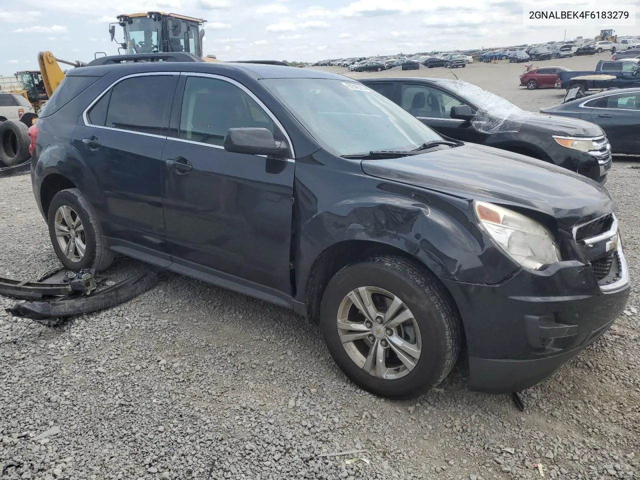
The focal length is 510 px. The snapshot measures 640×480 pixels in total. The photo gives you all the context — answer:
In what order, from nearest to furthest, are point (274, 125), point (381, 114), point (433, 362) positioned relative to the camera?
point (433, 362), point (274, 125), point (381, 114)

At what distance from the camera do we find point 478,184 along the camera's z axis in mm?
2686

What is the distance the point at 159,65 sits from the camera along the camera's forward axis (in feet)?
12.7

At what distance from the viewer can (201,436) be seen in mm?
2582

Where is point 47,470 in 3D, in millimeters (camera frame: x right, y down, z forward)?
(-1247, 1057, 2357)

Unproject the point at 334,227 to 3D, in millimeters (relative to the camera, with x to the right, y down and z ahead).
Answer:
(81, -67, 2818)

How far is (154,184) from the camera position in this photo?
12.0ft

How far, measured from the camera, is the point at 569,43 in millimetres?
69375

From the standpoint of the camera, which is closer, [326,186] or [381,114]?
[326,186]

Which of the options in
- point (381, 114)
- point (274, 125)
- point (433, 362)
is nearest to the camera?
point (433, 362)

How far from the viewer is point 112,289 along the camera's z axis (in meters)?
4.05

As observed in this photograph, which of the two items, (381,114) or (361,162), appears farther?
(381,114)

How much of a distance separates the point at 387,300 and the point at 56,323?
2.42 metres

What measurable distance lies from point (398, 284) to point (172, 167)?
183cm

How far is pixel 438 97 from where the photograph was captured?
286 inches

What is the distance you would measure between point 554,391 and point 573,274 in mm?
882

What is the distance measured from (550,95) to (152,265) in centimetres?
2786

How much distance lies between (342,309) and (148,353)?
137cm

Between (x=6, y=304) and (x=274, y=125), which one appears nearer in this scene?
(x=274, y=125)

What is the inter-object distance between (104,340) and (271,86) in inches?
80.4

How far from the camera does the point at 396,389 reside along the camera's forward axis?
277cm

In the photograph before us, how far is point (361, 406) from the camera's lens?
2.82m

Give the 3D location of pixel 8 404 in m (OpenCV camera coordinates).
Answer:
(-1.71, 0.90, 2.82)
